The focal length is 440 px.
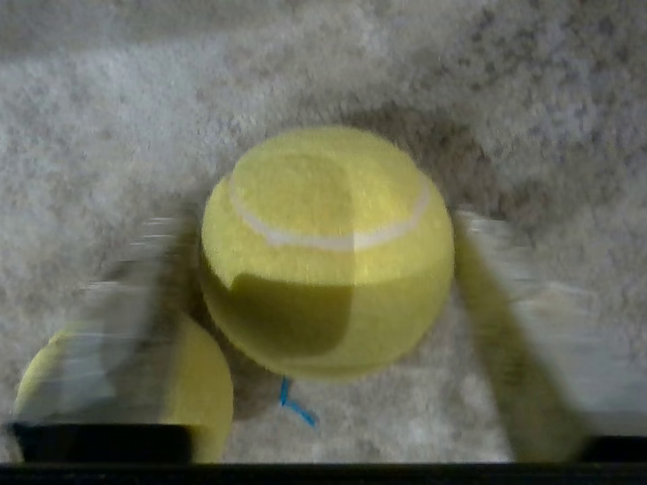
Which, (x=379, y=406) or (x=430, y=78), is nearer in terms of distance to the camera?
(x=430, y=78)

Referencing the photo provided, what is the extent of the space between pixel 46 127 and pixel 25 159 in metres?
0.017

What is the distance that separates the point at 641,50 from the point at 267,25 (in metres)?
0.116

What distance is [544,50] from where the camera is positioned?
5.62 inches

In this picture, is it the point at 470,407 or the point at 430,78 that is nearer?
the point at 430,78

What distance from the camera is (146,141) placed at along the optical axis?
16.2cm

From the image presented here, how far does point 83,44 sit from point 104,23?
11mm

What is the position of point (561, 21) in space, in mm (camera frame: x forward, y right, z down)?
(140, 72, -67)

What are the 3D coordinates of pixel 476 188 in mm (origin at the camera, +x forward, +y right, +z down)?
(154, 51, -18)

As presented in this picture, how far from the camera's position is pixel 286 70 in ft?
0.496

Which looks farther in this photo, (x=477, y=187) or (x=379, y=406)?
(x=379, y=406)

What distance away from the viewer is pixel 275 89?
0.502 ft

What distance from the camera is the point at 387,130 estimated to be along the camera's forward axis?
152 mm

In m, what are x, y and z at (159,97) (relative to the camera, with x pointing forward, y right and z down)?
(0.158, -0.061, -0.054)

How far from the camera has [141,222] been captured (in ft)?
0.556

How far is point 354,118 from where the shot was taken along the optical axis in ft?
0.501

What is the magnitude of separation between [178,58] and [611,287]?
0.170m

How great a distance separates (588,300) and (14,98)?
228 mm

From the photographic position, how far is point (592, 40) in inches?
5.55

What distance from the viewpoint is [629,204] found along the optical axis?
15.0cm

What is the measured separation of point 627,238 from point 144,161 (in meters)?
0.172
